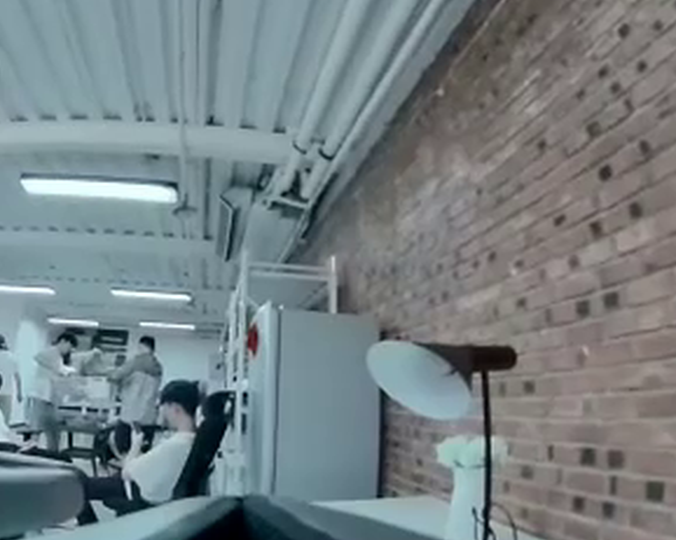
pixel (300,421) vs pixel (199,428) nearer camera = pixel (300,421)
distance from camera to pixel (69,326) = 3.7 m
pixel (183,19) distance from viewpoint = 1.5 m
pixel (171,8) distance from viewpoint = 1.5 m
